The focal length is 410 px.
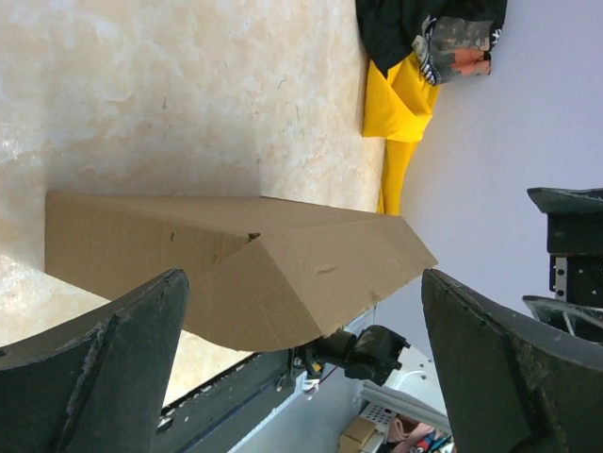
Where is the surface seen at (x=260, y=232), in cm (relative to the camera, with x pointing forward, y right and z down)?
(20.8, -2.1, 0.3)

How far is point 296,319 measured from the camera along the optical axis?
0.634 ft

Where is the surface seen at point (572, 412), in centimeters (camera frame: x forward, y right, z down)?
(6.6, 4.4, 3.0)

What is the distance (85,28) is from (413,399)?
3.201 feet

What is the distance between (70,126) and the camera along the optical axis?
11.53 inches

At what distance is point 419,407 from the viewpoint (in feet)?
3.15

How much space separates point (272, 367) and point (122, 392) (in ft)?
1.79

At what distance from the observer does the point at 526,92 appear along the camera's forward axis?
80.5cm

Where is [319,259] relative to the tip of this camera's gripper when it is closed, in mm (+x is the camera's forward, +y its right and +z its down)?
(82, 10, -1)

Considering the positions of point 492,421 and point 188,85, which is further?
point 188,85

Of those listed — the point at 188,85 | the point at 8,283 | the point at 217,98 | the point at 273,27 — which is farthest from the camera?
the point at 273,27

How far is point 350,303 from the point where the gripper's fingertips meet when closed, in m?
0.08

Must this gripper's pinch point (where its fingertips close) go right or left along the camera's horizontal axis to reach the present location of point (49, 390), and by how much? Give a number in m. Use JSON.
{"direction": "left", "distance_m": 0.044}

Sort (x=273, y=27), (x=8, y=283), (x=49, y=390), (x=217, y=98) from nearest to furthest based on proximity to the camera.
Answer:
(x=49, y=390) < (x=8, y=283) < (x=217, y=98) < (x=273, y=27)

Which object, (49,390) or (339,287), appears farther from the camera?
(339,287)

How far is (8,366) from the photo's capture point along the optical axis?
6.4 centimetres

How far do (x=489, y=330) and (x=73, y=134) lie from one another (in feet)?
1.00

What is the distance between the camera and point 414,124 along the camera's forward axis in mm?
709

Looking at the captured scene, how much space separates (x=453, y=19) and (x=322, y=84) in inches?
13.56

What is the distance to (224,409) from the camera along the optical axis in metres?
0.53

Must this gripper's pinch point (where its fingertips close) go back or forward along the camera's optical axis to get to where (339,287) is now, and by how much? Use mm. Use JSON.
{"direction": "forward", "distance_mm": 78}

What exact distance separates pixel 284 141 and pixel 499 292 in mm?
617

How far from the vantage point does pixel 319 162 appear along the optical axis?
634mm

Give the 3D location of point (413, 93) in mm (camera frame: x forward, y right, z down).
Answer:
(765, 211, -250)

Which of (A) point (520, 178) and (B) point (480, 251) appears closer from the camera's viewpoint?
(A) point (520, 178)

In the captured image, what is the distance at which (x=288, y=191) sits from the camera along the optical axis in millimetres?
571

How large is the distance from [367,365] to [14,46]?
58.6cm
